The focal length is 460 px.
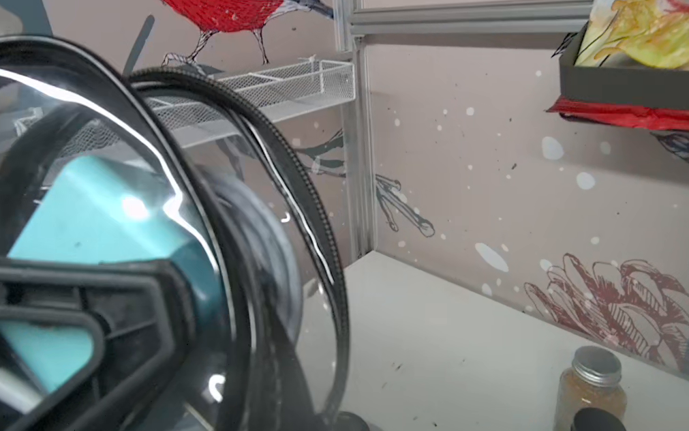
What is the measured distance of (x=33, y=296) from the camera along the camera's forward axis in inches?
3.28

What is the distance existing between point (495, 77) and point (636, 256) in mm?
301

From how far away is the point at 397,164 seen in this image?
0.867 m

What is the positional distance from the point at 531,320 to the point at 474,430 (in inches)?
9.01

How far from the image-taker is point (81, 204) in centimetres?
9.1

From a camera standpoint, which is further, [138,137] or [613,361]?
[613,361]

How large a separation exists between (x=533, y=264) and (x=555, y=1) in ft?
1.195

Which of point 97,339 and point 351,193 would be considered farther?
point 351,193

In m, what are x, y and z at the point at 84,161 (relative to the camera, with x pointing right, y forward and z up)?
(-0.054, 0.094, 0.011)

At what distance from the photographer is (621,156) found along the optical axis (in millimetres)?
606

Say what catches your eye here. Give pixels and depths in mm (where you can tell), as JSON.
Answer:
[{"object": "charger", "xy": [95, 233], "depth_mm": 90}, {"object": "case wall", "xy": [37, 142]}]

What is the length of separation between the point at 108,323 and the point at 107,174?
1.14 inches

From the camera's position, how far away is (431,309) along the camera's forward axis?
754mm

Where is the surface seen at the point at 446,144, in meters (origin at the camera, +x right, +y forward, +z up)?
(0.173, 0.780, 0.114)

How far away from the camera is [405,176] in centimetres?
86.2

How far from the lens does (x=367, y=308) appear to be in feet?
2.530

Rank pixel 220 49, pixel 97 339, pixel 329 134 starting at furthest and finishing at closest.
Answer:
pixel 329 134, pixel 220 49, pixel 97 339

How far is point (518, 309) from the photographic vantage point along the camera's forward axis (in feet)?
2.561
